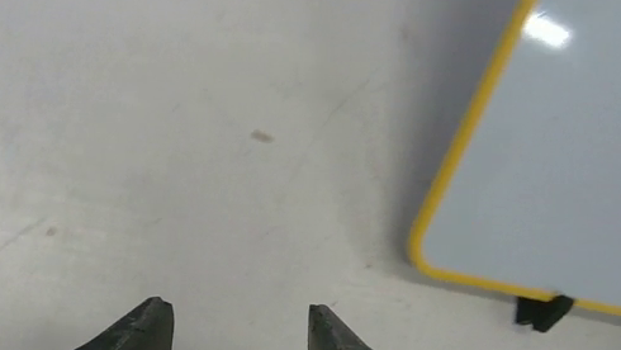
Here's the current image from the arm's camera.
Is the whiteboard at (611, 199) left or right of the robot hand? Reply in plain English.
The side of the gripper that the whiteboard is on is the right.
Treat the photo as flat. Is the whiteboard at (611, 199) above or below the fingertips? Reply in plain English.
The whiteboard at (611, 199) appears above the fingertips in the photo.
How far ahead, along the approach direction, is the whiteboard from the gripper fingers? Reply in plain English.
In the pointing direction, the distance still to close between the jaws and the whiteboard is 153 mm.
